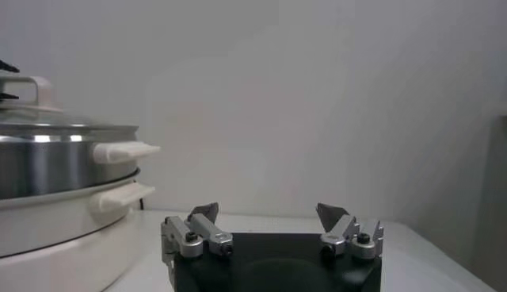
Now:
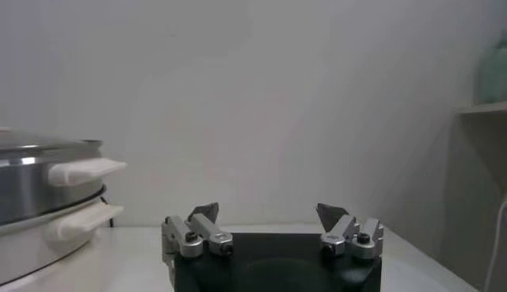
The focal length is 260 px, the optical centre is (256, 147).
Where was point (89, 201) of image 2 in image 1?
[125, 180]
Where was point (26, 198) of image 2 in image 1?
[74, 171]
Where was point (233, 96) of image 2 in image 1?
[261, 89]
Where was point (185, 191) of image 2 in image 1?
[211, 180]
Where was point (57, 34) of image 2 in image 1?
[101, 27]
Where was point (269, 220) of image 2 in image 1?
[291, 214]
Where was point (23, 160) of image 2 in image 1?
[71, 137]
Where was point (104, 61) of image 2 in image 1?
[142, 52]
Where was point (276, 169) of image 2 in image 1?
[300, 163]
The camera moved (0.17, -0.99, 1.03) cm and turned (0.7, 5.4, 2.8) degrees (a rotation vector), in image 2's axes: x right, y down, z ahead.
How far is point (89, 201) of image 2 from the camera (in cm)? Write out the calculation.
Match in image 1: (125, 180)
Lens distortion: small
Without the rotation = (125, 180) rotated by (-0.7, -5.4, -2.8) degrees = (94, 192)
Parallax in y = 192 − 201 = -9 px, too small to triangulate
Estimated depth ≈ 33.6 cm
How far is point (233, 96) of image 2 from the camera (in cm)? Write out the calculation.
Match in image 1: (261, 89)
Lens distortion: small
Without the rotation = (261, 89) rotated by (-0.7, -5.4, -2.8) degrees = (234, 93)
Parallax in y = 93 − 96 = -3 px, too small to triangulate
Estimated depth ≈ 61.9 cm
